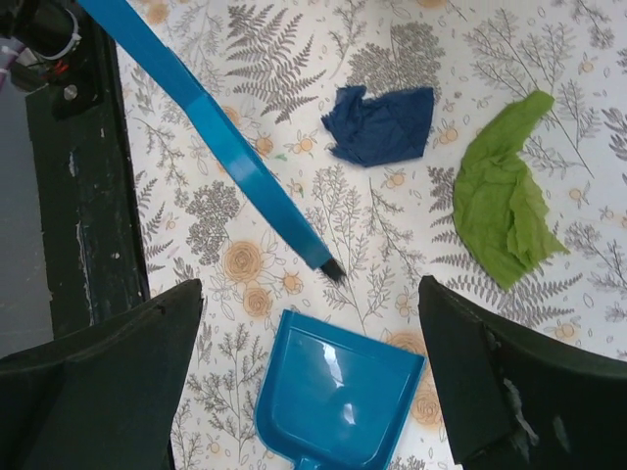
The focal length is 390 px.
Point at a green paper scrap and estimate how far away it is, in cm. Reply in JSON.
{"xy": [500, 212], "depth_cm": 30.7}
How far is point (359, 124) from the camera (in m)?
0.350
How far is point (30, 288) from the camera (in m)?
0.440
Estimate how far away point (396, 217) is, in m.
0.338
